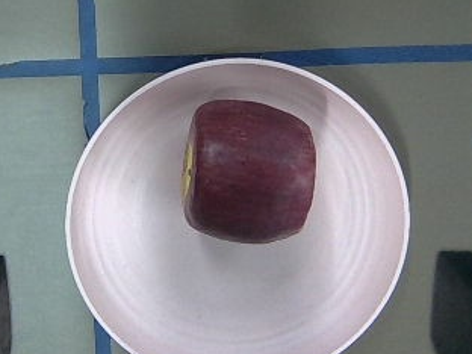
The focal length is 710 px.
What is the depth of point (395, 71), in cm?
42.0
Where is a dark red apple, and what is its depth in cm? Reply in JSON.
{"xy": [251, 170], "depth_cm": 34.8}
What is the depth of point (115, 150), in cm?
41.2
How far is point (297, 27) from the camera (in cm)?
41.6
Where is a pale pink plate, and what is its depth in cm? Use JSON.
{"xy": [232, 324], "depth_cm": 43.8}
